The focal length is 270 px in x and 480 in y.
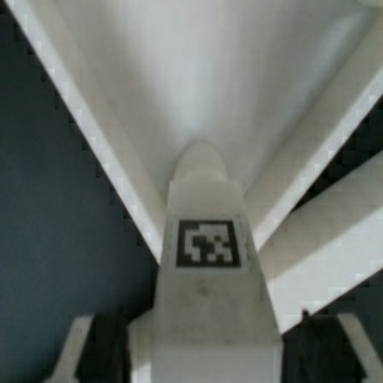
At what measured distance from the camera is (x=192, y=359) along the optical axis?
0.204ft

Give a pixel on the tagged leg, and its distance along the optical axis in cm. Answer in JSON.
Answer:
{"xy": [209, 257], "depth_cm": 8.3}

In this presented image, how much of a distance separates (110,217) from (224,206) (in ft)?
0.28

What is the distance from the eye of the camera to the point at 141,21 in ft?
0.45

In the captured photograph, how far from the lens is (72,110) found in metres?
0.12

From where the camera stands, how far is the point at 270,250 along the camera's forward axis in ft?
0.52

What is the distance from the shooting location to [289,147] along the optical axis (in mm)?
147

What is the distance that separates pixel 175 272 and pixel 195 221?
0.070 feet

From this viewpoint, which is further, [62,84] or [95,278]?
[95,278]

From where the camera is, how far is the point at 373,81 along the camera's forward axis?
12.1 centimetres

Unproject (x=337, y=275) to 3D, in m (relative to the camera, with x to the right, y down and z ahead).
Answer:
(0.076, 0.026, 0.145)

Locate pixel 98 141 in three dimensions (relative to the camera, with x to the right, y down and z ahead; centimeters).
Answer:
(-4.4, -1.2, 12.3)

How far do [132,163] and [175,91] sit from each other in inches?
1.25

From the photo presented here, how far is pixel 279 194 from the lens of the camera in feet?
0.44

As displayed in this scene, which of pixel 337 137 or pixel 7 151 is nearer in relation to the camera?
pixel 337 137

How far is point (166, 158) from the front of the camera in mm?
153

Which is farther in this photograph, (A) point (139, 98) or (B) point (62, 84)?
(A) point (139, 98)

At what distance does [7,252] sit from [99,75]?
8.8cm
